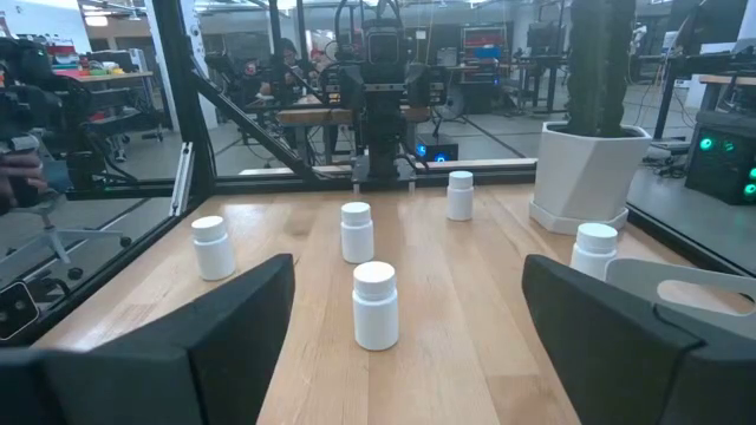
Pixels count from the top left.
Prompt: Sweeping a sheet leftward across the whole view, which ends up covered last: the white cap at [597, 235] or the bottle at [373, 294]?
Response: the bottle

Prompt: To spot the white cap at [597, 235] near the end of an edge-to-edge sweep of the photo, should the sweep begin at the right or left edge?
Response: left

